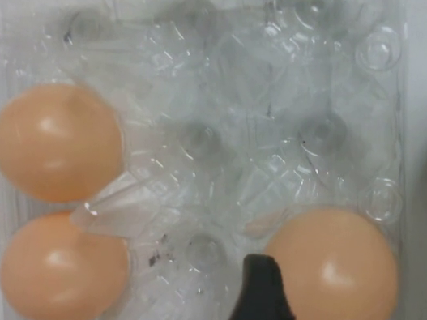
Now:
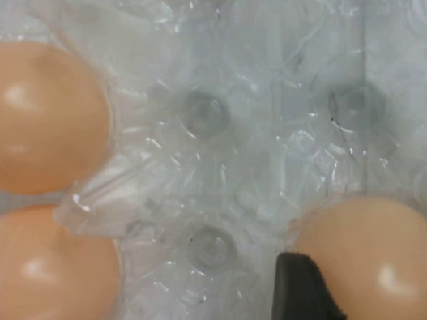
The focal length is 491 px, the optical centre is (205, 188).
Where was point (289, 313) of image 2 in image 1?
on the gripper
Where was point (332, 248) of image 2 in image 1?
[292, 251]
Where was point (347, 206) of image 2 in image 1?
[305, 217]
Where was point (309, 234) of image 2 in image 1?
[277, 242]
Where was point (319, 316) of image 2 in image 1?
on the gripper
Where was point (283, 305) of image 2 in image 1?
on the gripper
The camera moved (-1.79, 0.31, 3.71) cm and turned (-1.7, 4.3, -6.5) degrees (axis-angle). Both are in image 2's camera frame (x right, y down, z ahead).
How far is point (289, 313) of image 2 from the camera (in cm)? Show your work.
In image 1: it moves with the camera, so can't triangulate
Depth ≈ 8.4 cm
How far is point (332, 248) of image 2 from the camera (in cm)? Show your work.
In image 1: (292, 251)
Lens distortion: small
Without the rotation = (292, 251) rotated by (1.7, -4.3, 6.5) degrees = (248, 243)
Disparity in x = 248 - 332 = -84 px
Pixels from centre = 248 - 205 = 43 px
Depth = (focal length * move right - pixels from centre * move ahead) / disparity = (491 * (-1.79) - 43 * 3.71) / (-84) = (-878.89 - 159.53) / (-84) = -1038.42 / (-84) = 12.4 cm
